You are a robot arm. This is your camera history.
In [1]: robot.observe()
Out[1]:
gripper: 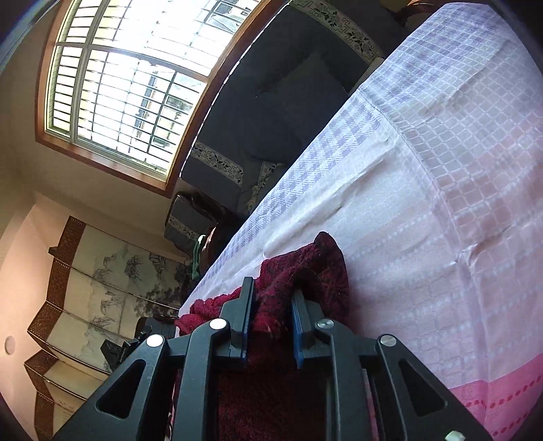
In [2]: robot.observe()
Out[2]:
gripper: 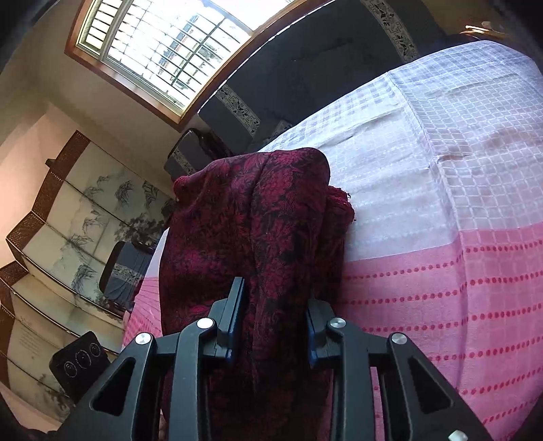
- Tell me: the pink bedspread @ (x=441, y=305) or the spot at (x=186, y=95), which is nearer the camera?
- The pink bedspread @ (x=441, y=305)
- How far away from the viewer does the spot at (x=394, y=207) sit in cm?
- 16.0 cm
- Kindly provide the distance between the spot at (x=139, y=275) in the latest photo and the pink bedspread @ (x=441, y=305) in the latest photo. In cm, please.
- 183.7 cm
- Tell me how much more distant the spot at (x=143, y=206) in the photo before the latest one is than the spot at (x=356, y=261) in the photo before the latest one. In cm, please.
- 154.5 cm
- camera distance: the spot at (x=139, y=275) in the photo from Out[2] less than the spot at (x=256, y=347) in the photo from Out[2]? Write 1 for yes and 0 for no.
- 0
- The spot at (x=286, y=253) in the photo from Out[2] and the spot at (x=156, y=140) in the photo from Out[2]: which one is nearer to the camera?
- The spot at (x=286, y=253) in the photo from Out[2]
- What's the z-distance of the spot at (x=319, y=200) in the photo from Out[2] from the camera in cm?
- 12.3 cm
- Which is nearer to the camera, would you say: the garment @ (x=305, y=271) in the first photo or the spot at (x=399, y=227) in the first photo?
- The garment @ (x=305, y=271) in the first photo
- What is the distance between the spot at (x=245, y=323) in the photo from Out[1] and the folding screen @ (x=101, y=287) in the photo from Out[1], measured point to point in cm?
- 231.8 cm
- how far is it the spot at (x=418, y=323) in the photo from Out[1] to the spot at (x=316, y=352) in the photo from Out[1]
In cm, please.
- 8.8 cm
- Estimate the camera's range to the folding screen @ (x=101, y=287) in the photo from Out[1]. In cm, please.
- 154.6 cm
